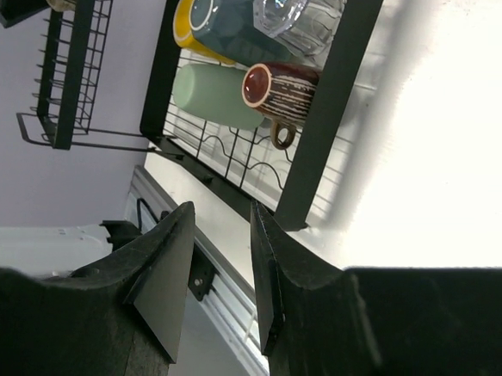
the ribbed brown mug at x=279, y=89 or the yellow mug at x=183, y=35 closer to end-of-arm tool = ribbed brown mug
